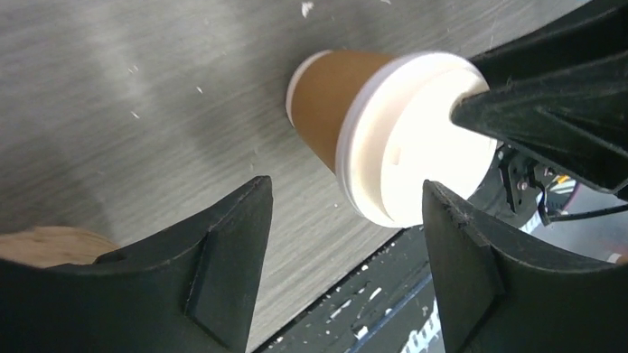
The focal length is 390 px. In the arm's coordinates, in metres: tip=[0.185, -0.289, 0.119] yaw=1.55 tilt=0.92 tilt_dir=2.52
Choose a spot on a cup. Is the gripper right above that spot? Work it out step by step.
Cup: at (372, 100)
Where the gripper would land: (240, 146)
Error right in the picture ≈ 0.016 m
Error up in the picture ≈ 0.032 m
Picture right, in the arm's axes = (cos(yaw), sin(yaw)) = (cos(1.55), sin(1.55)) = (0.021, 1.000)
Picture up, in the arm's axes = (-sin(yaw), cos(yaw)) = (-1.000, 0.021)
Move = error right · picture right + error up · picture up = 0.016 · (0.021, 1.000) + 0.032 · (-1.000, 0.021) = (-0.032, 0.017) m
Target = tip + move = (0.185, -0.289) + (-0.032, 0.017) = (0.153, -0.272) m
Distance to move = √((-0.032)² + 0.017²) = 0.036 m
Lined up (within 0.02 m)? 0.036 ≥ 0.02, so no
